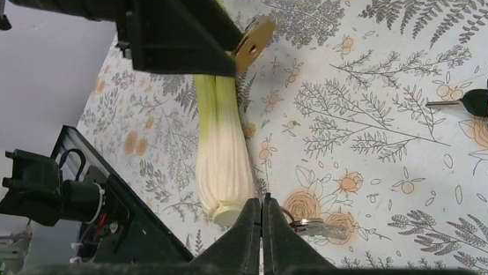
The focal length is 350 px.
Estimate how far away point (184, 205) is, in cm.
42.5
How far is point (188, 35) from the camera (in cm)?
28.0
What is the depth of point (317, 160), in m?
0.314
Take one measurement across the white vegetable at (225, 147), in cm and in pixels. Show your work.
True size ≈ 5.2 cm
Edges: (198, 152), (245, 145)
Size in pixels = √((245 − 198)² + (152 − 145)²) = 48 px
